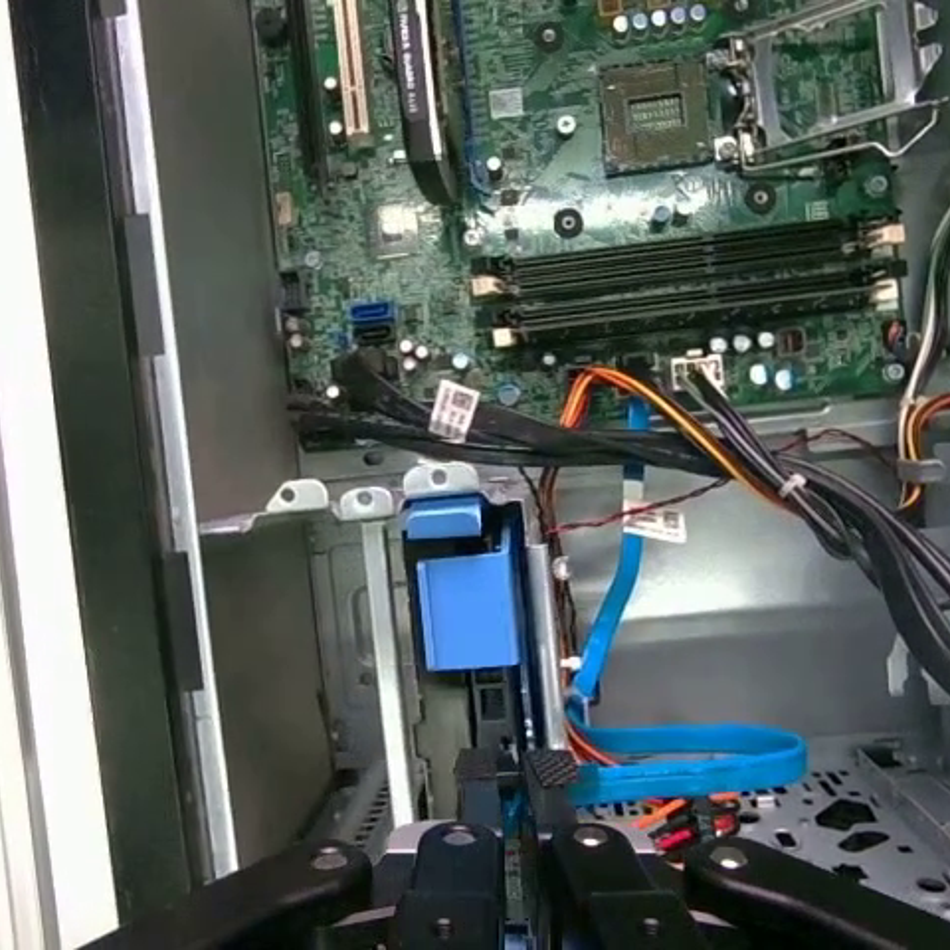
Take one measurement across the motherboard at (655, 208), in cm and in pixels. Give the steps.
True size: about 24.7 cm
Endpoints: (274, 208), (895, 208)
Apparent size = 895 - 274 = 621 px
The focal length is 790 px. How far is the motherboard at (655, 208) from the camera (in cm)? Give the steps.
Distance = focal length * true size / apparent size = 790 * 24.7 / 621 = 31.4 cm
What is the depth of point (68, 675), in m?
0.371
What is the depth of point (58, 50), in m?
0.171
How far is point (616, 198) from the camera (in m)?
0.314
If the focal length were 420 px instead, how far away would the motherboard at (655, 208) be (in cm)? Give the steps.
Distance = focal length * true size / apparent size = 420 * 24.7 / 621 = 16.7 cm
